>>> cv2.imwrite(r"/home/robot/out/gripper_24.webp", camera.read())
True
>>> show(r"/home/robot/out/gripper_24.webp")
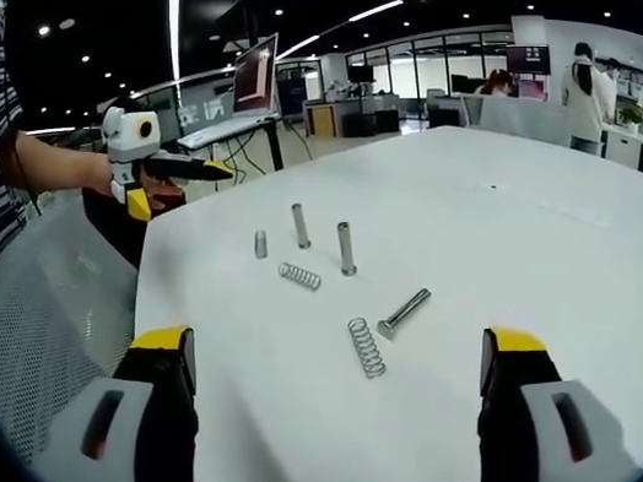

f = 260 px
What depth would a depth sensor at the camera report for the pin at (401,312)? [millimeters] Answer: 216 millimetres.
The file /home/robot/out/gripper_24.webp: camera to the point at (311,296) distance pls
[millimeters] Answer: 260 millimetres.
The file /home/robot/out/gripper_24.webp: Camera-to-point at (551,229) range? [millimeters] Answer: 263 millimetres.
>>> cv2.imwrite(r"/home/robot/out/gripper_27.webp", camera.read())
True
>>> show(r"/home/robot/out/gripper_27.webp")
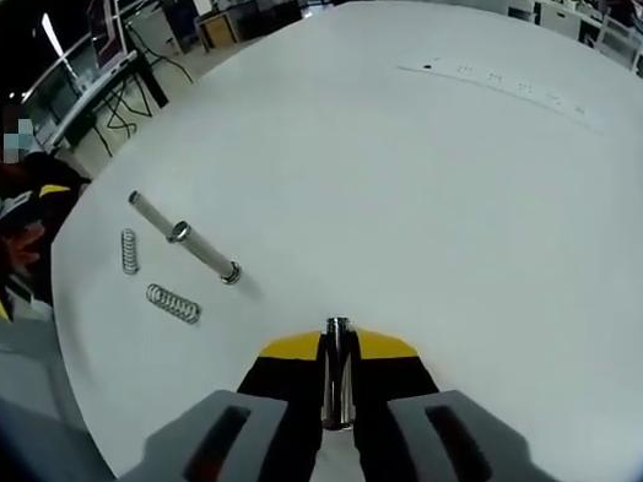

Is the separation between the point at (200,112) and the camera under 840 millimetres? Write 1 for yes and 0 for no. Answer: 1
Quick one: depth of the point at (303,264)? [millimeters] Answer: 167 millimetres.
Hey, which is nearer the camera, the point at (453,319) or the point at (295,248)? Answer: The point at (453,319).
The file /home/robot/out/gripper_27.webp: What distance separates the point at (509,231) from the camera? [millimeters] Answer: 140 millimetres.
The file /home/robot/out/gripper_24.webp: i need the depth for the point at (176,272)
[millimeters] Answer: 334 millimetres.
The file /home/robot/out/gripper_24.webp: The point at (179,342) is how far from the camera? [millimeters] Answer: 86 millimetres.
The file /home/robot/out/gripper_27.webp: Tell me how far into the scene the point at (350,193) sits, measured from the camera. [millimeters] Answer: 188 millimetres.
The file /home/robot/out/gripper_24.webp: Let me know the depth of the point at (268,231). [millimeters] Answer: 401 millimetres.
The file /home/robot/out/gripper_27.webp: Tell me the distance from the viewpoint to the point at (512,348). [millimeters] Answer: 106 millimetres.
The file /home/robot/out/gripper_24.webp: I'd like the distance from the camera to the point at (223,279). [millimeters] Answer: 308 millimetres.
